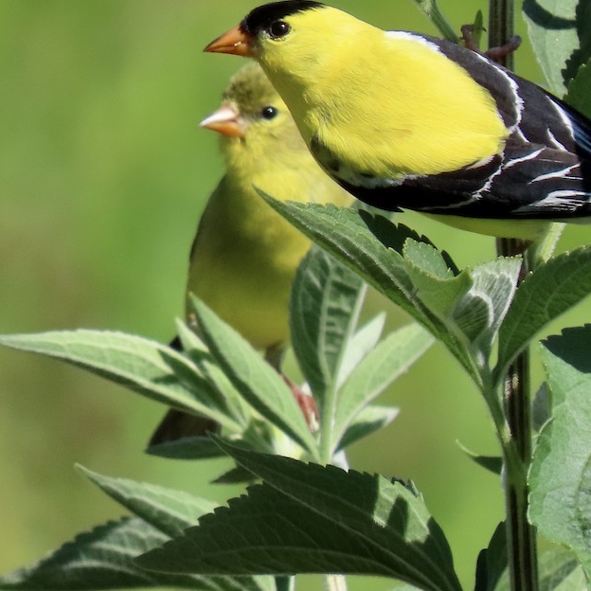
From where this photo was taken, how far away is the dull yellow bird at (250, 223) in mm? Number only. 484
